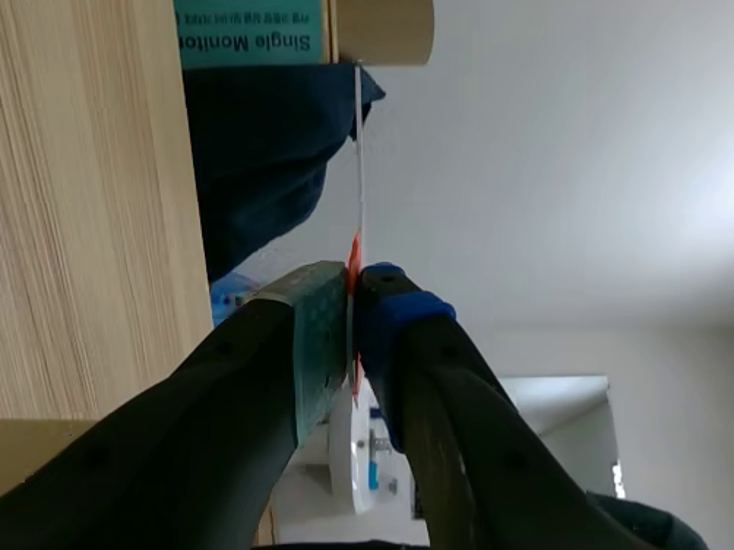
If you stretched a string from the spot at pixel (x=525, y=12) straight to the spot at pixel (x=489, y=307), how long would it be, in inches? Around 58.3 in, point to point.
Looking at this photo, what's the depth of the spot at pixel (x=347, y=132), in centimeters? About 58.1 cm from the camera.
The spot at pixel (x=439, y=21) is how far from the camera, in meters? Its depth is about 1.085 m.
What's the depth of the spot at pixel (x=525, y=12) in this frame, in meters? Roughly 1.053 m.
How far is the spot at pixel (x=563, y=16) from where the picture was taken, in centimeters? It's about 105.4 cm away.
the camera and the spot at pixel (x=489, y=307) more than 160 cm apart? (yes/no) Yes
